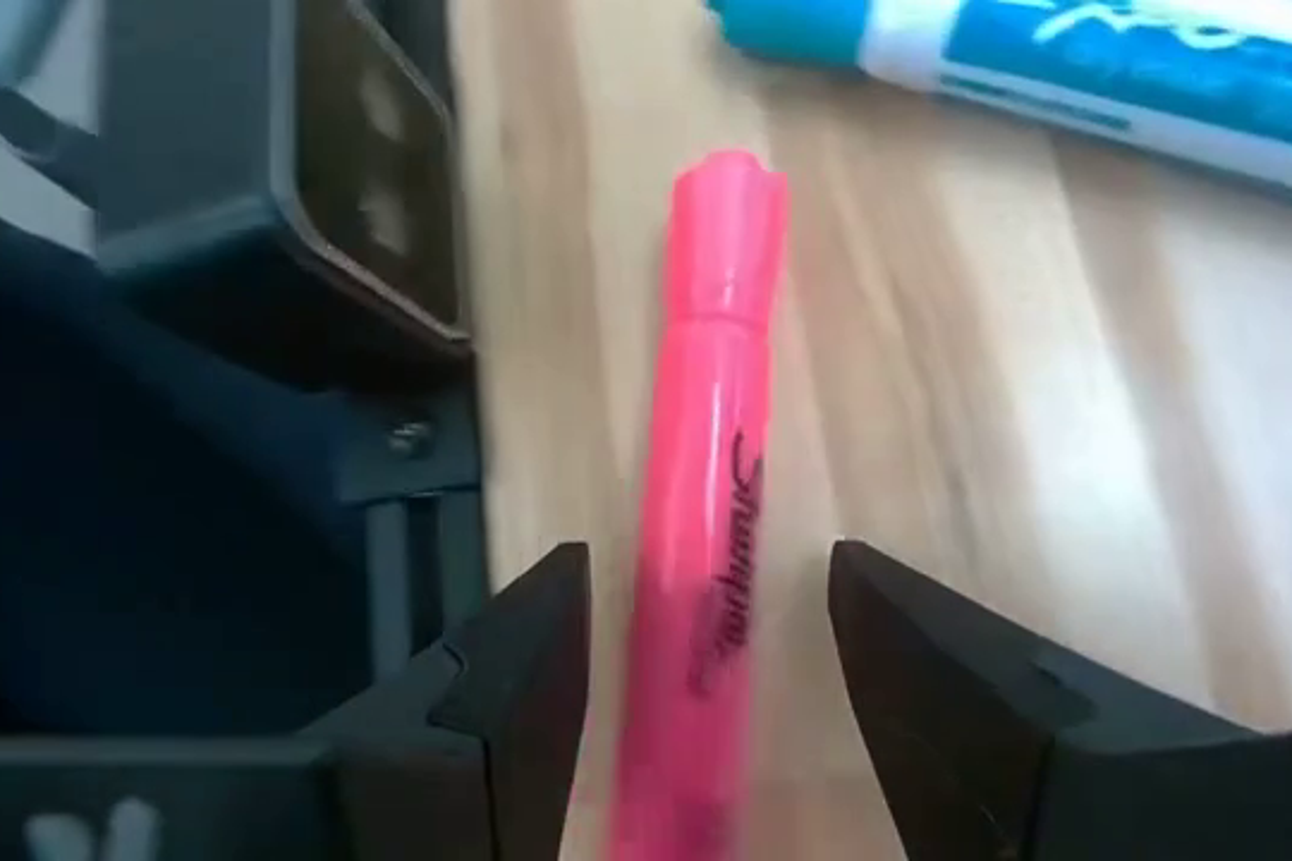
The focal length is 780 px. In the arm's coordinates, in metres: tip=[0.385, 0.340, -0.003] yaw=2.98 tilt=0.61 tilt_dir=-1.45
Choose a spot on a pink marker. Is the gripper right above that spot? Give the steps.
Pink marker: pixel (704, 501)
Spot straight below the gripper: (714, 569)
Offset right in the picture ≈ 0.000 m
Offset up in the picture ≈ 0.009 m
Picture right, in the arm's axes = (cos(yaw), sin(yaw)) = (cos(2.98), sin(2.98)) = (-0.987, 0.161)
Picture up, in the arm's axes = (-sin(yaw), cos(yaw)) = (-0.161, -0.987)
Move = offset right * picture right + offset up * picture up = 0.000 * (-0.987, 0.161) + 0.009 * (-0.161, -0.987) = (-0.001, -0.009) m
Target = tip + move = (0.385, 0.340) + (-0.001, -0.009) = (0.384, 0.331) m
Distance to move = sqrt((-0.001)^2 + (-0.009)^2) = 0.009 m
Lined up (within 0.02 m)? 0.009 < 0.02, so yes
